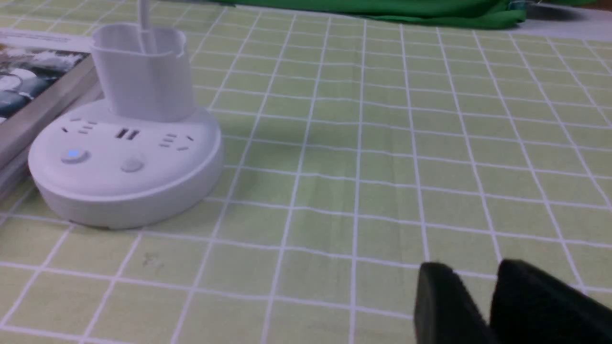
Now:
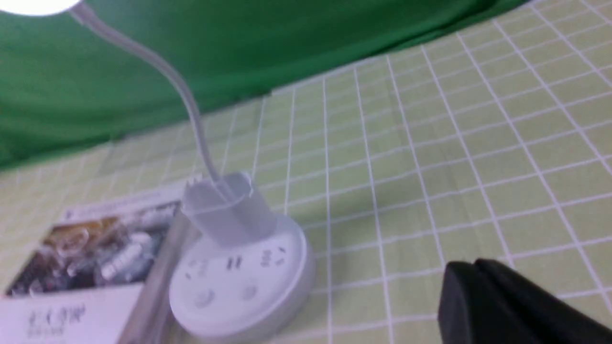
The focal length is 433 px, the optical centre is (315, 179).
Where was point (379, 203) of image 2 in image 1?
[310, 139]
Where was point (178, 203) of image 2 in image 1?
[85, 55]
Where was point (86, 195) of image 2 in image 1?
out of view
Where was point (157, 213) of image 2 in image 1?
[54, 57]
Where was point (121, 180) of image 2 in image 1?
[27, 25]
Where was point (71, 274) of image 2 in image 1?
out of view
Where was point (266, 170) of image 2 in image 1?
[200, 71]
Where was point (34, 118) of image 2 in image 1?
out of view
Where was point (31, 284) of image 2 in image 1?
out of view
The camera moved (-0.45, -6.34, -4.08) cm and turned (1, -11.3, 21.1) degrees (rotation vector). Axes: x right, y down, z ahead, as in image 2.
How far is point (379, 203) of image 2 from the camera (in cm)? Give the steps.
Same point in image 1: (310, 139)
Lens distortion: small
Corrected for the turn = (310, 139) rotated by (-1, 11.3, -21.1) degrees = (381, 135)
Parallax in y = 135 - 203 = -68 px
Pixels from centre = 135 - 179 = -44 px
Depth = (focal length * move down - pixels from centre * move ahead) / parallax = (433 * (-6.34) - (-44) * (-4.08)) / (-68) = (-2745.22 - 179.52) / (-68) = -2924.74 / (-68) = 43.0 cm
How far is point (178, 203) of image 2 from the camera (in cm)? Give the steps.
Same point in image 1: (85, 55)
Lens distortion: small
Corrected for the turn = (85, 55) rotated by (-1, 11.3, -21.1) degrees = (160, 141)
Parallax in y = 141 - 203 = -62 px
Pixels from centre = 141 - 179 = -38 px
Depth = (focal length * move down - pixels from centre * move ahead) / parallax = (433 * (-6.34) - (-38) * (-4.08)) / (-62) = (-2745.22 - 155.04) / (-62) = -2900.26 / (-62) = 46.8 cm
